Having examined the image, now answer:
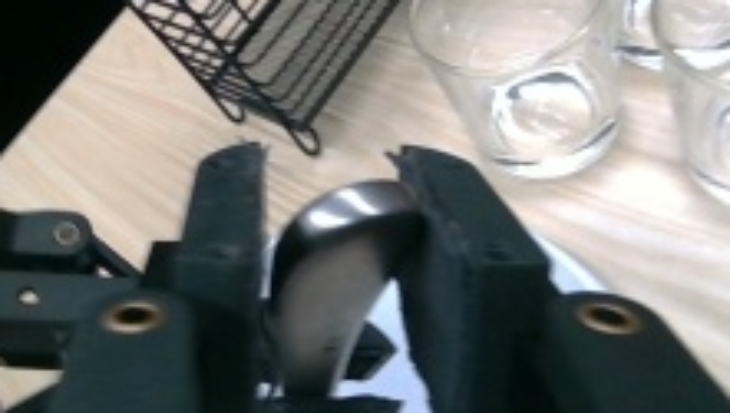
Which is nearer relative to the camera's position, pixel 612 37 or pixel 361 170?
pixel 612 37

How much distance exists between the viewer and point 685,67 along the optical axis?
0.233 m

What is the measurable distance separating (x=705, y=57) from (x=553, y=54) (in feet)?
0.320

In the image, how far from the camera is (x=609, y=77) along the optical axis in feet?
0.939

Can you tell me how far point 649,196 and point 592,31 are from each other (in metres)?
0.083

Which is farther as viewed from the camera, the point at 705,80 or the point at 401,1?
the point at 401,1

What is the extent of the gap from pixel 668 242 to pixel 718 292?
0.025 metres

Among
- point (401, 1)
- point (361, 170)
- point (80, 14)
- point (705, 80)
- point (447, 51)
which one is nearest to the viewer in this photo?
point (705, 80)

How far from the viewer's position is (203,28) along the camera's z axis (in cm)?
30.0

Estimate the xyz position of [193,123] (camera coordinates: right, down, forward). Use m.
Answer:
(-0.107, -0.051, 0.432)

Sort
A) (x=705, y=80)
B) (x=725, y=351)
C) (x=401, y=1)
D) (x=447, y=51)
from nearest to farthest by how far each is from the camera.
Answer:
(x=705, y=80) → (x=725, y=351) → (x=447, y=51) → (x=401, y=1)

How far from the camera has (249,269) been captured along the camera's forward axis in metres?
0.074

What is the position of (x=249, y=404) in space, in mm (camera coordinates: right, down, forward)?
(-13, 21, 78)

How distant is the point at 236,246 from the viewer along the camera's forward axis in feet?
0.248

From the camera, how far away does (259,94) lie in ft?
1.125

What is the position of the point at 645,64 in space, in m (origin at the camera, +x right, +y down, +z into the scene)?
(0.123, -0.064, 0.333)

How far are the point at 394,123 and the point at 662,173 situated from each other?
126mm

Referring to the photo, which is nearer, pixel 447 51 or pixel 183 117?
pixel 447 51

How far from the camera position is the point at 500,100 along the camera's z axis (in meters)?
0.272

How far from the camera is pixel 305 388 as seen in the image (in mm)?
133

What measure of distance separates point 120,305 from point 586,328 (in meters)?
0.045

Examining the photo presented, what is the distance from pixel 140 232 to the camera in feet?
1.325
